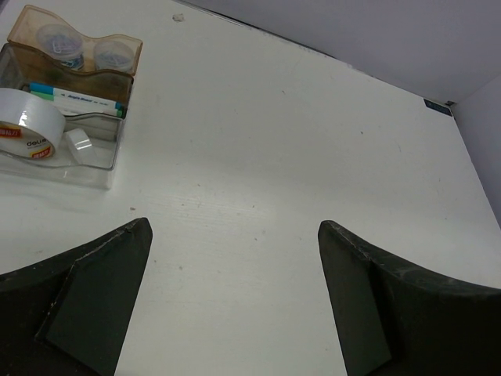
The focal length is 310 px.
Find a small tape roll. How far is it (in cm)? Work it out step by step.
Pixel: (81, 146)
Edge pixels: (72, 130), (89, 165)
Span in the image = √((89 - 72)² + (165 - 130)²) = 39 px
Real span ≈ 4.9 cm
Depth = focal length × real span / span in the image = 310 × 4.9 / 39 = 38.9 cm
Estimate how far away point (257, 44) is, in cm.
69.7
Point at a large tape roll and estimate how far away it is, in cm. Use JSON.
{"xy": [32, 124], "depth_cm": 34.1}
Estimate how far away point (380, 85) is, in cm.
82.4
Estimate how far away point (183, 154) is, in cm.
49.6
